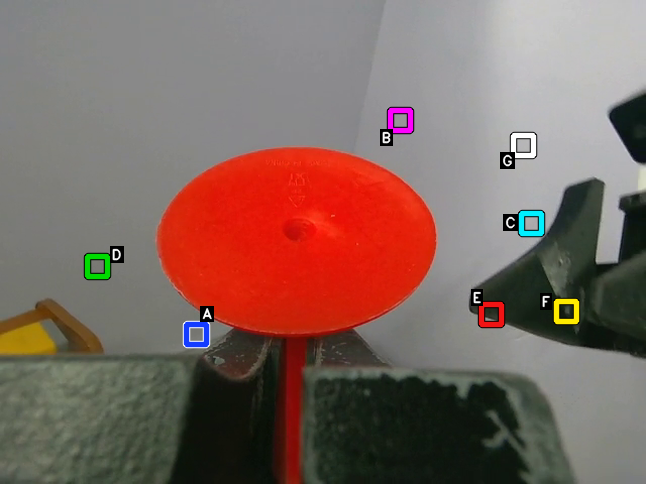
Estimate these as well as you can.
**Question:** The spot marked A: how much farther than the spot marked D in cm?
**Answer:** 20.2

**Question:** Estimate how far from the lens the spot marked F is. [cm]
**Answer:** 21.7

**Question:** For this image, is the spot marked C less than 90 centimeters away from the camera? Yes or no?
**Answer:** Yes.

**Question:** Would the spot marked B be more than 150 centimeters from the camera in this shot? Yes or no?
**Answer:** No.

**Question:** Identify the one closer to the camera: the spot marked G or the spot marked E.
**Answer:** spot marked E

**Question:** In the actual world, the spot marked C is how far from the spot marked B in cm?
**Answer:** 31.7

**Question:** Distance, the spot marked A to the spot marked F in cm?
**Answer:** 72.7

